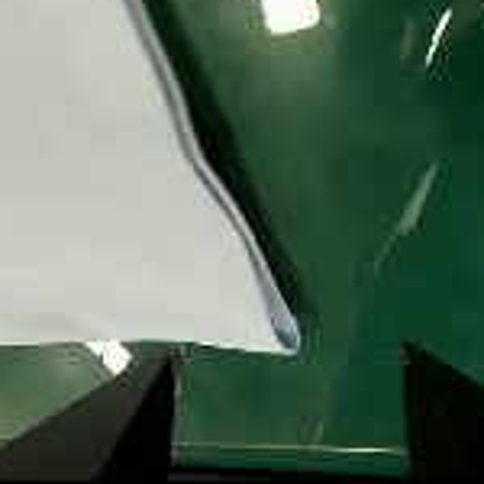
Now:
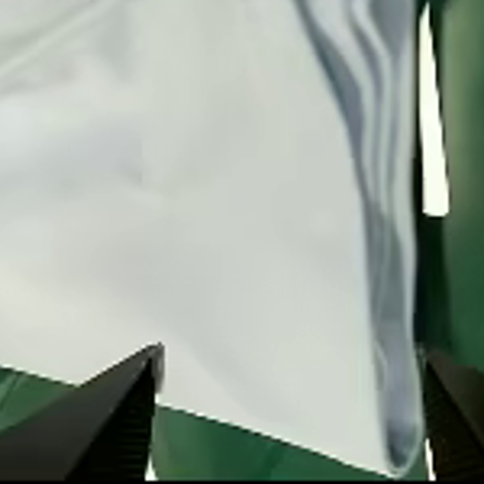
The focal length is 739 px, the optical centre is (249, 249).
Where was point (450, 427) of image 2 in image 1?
on the gripper
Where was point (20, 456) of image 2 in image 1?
on the gripper
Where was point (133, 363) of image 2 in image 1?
on the gripper
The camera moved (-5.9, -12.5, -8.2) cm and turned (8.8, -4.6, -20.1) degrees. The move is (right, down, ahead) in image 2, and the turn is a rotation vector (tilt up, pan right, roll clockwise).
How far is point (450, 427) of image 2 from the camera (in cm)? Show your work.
Same point in image 1: it moves with the camera, so can't triangulate
Depth ≈ 14.2 cm
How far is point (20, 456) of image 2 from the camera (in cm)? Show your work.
Same point in image 1: it moves with the camera, so can't triangulate
Depth ≈ 11.3 cm
